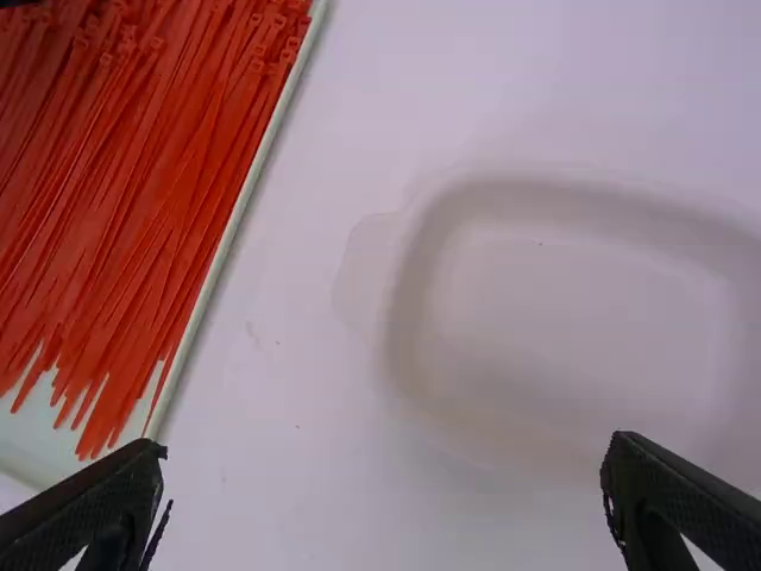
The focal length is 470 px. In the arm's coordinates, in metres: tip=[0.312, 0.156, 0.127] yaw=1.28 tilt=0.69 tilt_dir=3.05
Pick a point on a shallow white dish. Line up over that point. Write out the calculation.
Shallow white dish: at (560, 308)
Going straight down, the gripper lands at: (436, 420)
Error right in the image ≈ 0.068 m
Error up in the image ≈ 0.058 m
Image right, in the arm's axes = (cos(yaw), sin(yaw)) = (cos(1.28), sin(1.28)) = (0.287, 0.958)
Image up, in the arm's axes = (-sin(yaw), cos(yaw)) = (-0.958, 0.287)
Move = error right * image right + error up * image up = 0.068 * (0.287, 0.958) + 0.058 * (-0.958, 0.287) = (-0.036, 0.082) m
New position = tip + move = (0.312, 0.156) + (-0.036, 0.082) = (0.276, 0.238) m
Length of the move = sqrt((-0.036)^2 + 0.082^2) = 0.090 m
Lined up already (within 0.02 m)? 0.090 >= 0.02, so no
